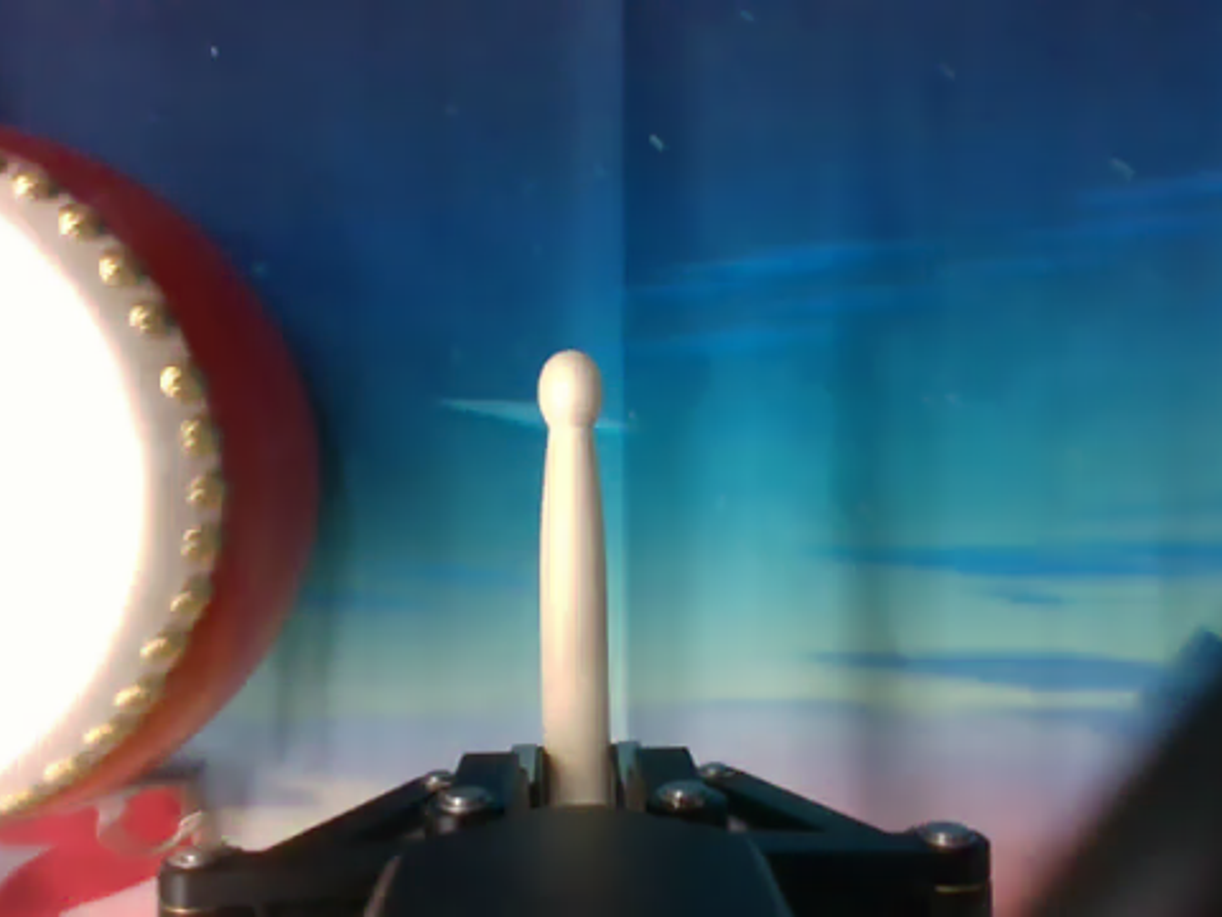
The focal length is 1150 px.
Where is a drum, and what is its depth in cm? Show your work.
Position in the image: (47, 441)
Edge pixels: (44, 143), (44, 808)
Apparent span = 808 - 143 = 665 px
Physical span ~ 16.5 cm
Distance = focal length * physical span / apparent span = 1150 * 16.5 / 665 = 28.5 cm
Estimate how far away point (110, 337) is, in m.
0.267
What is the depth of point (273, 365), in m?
0.324
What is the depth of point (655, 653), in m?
0.386
